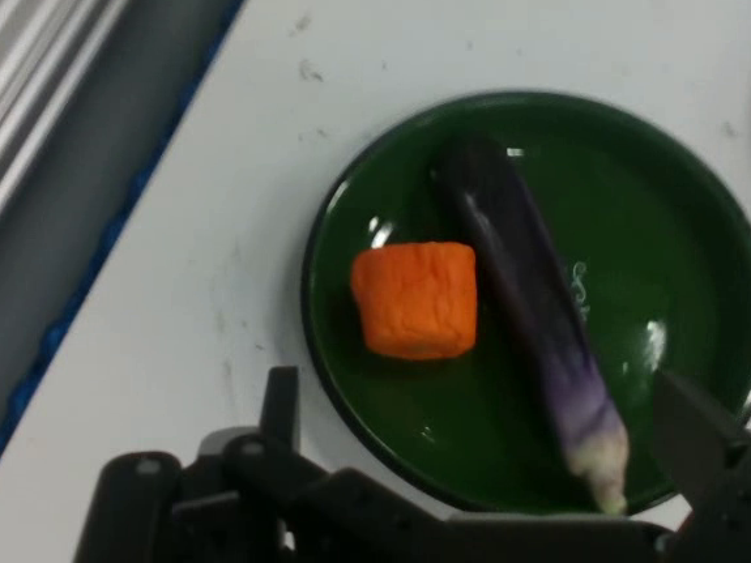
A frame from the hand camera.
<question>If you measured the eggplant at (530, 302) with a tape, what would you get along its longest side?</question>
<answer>19.2 centimeters</answer>
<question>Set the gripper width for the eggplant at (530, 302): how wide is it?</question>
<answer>3.1 centimeters</answer>
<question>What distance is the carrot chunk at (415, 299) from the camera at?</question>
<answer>37.4 centimeters</answer>
